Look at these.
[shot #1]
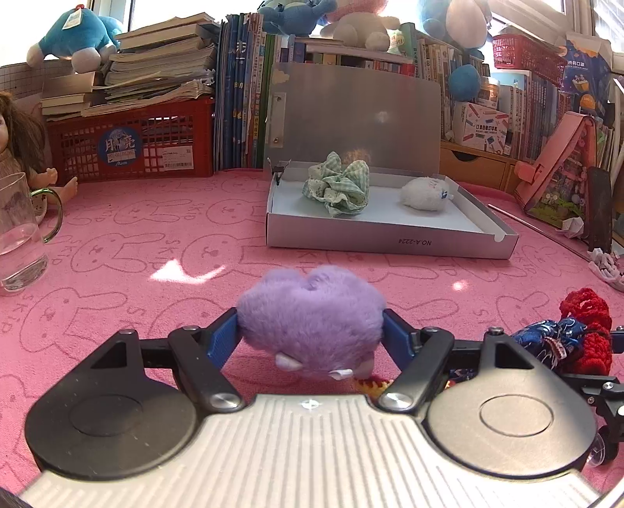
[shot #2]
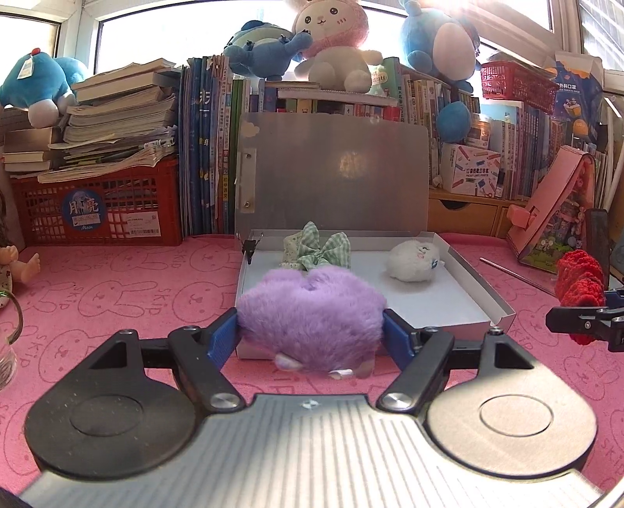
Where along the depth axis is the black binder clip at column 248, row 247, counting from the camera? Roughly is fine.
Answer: about 37 cm
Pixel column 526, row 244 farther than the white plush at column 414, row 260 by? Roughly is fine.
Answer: about 7 cm
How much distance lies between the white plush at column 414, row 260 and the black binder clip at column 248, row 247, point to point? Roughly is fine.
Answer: about 21 cm
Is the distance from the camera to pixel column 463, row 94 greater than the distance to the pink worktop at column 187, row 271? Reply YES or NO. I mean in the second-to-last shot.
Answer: YES
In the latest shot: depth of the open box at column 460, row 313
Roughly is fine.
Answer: about 31 cm
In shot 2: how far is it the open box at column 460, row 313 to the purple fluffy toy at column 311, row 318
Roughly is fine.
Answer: about 27 cm
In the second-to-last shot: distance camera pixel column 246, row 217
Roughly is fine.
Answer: about 34 cm
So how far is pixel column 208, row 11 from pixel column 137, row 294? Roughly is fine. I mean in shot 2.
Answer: about 62 cm
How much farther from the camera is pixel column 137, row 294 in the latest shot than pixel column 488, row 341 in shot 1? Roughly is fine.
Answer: 22 cm
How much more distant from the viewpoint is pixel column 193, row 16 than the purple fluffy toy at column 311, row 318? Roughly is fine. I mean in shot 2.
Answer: about 35 cm
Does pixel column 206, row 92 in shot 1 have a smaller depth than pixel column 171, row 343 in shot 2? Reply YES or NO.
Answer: NO
